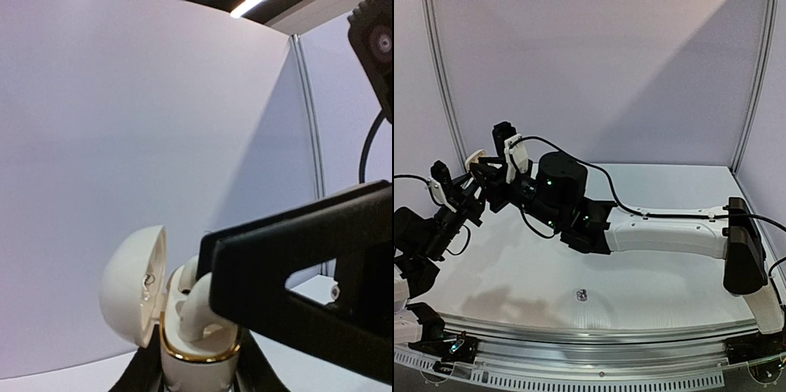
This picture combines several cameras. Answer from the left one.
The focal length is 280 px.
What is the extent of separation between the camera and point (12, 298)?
0.473 meters

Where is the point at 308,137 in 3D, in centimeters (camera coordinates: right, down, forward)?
(41.3, -21.4, 95.1)

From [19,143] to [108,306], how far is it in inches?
22.25

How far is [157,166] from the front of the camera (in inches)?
25.62

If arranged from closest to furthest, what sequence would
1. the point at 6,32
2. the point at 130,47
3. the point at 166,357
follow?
the point at 166,357, the point at 6,32, the point at 130,47

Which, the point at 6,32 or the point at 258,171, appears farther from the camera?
the point at 258,171

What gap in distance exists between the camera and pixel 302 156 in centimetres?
93.0

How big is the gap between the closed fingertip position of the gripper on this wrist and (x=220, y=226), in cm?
65.1

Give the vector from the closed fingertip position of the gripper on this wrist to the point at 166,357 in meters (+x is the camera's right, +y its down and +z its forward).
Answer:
(-0.008, -0.011, -0.032)

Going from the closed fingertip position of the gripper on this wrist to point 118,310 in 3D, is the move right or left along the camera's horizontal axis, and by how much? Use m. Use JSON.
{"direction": "left", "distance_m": 0.020}

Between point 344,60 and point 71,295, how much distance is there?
1.073m

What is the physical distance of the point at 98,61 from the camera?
0.570 m

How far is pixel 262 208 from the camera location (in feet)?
2.694

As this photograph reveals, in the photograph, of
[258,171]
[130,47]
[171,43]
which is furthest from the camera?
[258,171]

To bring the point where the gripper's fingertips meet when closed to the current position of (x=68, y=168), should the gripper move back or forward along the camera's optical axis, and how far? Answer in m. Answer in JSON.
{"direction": "forward", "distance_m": 0.454}

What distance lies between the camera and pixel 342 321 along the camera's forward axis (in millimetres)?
50

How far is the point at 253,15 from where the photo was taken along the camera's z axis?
266.3 cm

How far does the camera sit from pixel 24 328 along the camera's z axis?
1.578ft

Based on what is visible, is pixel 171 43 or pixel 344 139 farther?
pixel 344 139

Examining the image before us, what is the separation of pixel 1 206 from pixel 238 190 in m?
0.597

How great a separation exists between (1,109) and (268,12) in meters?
3.141

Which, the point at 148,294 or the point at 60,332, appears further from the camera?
the point at 60,332

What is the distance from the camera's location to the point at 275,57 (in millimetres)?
874

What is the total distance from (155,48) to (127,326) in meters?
0.718

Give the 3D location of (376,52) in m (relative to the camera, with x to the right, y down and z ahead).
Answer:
(0.073, -0.058, 0.086)

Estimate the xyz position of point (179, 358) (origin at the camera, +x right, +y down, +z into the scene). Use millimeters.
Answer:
(-4, 39, 59)

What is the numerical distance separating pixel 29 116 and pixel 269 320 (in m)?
0.610
